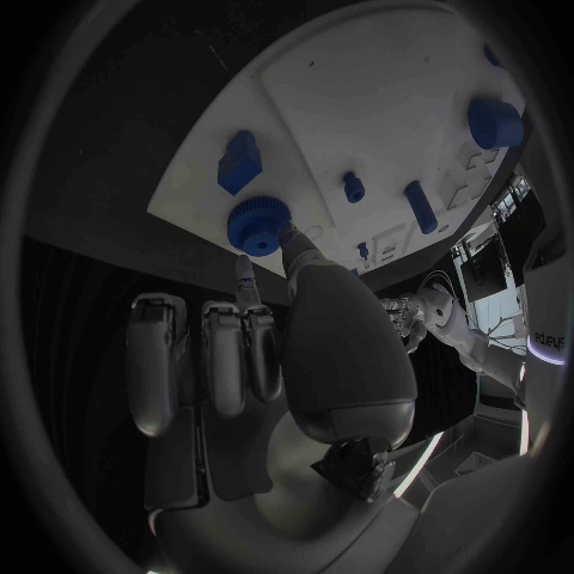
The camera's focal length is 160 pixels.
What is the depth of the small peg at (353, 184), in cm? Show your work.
Actual size ≈ 1.9 cm
Opposite edges: (352, 171), (356, 203)
Size in the image = √((356 − 352)² + (203 − 171)²) = 32 px
Depth = focal length × actual size ÷ size in the image = 160 × 1.9 ÷ 32 = 9.5 cm
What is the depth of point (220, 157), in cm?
8.6
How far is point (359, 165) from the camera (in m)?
0.09
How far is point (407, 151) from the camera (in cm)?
8.0
